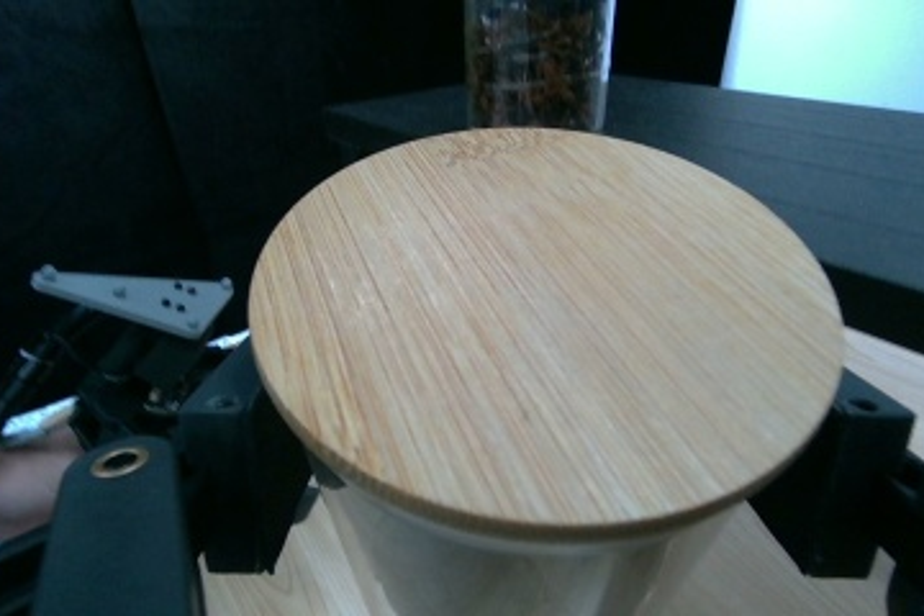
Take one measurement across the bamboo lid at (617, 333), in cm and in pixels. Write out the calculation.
True span: about 7.1 cm
Opposite edges: (252, 333), (840, 333)
Apparent span = 840 - 252 = 588 px
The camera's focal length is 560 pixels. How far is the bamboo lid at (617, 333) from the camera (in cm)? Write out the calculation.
Distance = focal length * true span / apparent span = 560 * 7.1 / 588 = 6.8 cm
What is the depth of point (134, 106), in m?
0.997
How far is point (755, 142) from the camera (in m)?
0.229
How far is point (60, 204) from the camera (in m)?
0.978
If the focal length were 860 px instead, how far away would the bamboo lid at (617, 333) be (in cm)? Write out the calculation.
Distance = focal length * true span / apparent span = 860 * 7.1 / 588 = 10.4 cm
